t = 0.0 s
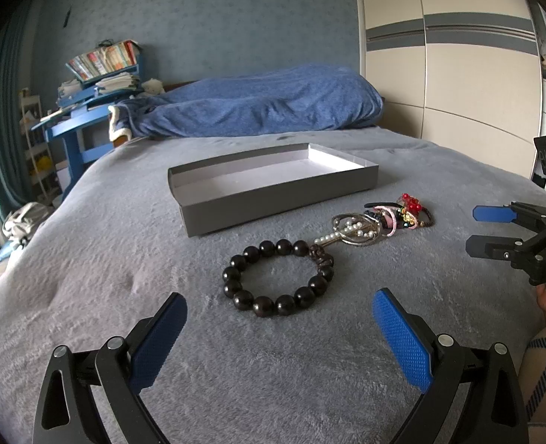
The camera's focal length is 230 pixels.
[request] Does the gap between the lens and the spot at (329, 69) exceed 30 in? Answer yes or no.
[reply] yes
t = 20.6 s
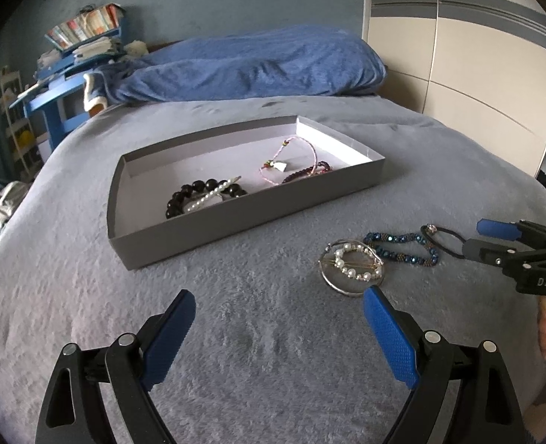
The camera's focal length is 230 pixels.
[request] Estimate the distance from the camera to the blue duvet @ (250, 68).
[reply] 31.9 in
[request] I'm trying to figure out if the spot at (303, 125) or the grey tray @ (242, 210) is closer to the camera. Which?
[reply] the grey tray @ (242, 210)
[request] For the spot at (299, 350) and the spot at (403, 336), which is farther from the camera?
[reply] the spot at (299, 350)
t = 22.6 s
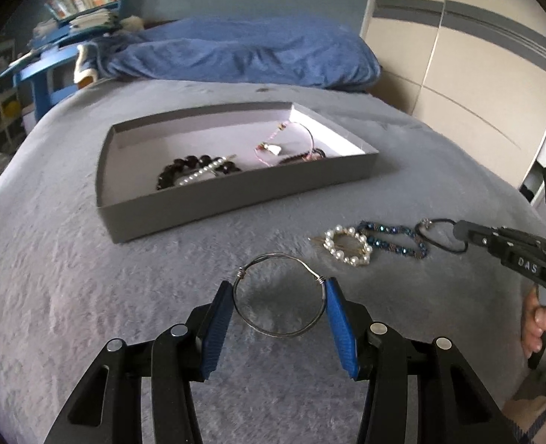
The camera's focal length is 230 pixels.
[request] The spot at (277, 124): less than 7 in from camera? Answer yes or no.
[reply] no
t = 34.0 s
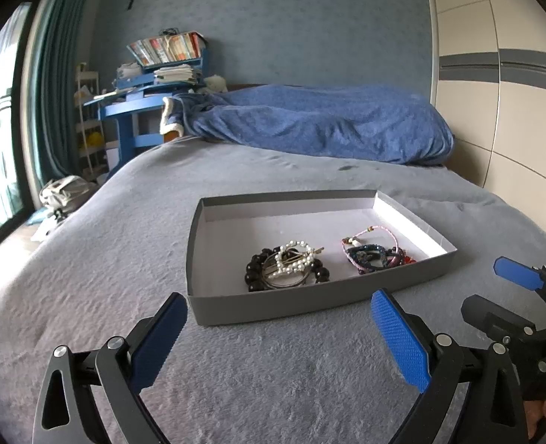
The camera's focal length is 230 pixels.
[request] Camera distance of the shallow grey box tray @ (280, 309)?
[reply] 6.7 in
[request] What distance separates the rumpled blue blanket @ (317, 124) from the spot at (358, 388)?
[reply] 38.0 in
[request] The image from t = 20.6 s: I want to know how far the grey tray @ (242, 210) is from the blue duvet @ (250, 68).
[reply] 35.3 in
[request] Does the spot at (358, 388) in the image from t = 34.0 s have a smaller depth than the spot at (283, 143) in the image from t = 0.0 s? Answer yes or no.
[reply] yes
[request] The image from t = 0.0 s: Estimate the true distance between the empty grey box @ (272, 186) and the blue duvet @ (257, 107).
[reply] 35.2 in
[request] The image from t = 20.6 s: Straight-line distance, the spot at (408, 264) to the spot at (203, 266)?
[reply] 6.4 in
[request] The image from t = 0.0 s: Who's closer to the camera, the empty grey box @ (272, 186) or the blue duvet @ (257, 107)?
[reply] the empty grey box
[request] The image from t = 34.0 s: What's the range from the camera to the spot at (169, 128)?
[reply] 34.4 in
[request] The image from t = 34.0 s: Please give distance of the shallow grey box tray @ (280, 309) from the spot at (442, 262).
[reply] 7.5 in
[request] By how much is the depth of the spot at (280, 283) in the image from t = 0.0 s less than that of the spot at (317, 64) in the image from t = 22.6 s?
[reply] 25.4 in
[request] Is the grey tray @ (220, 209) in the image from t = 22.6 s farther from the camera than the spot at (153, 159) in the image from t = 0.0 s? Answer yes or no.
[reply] no
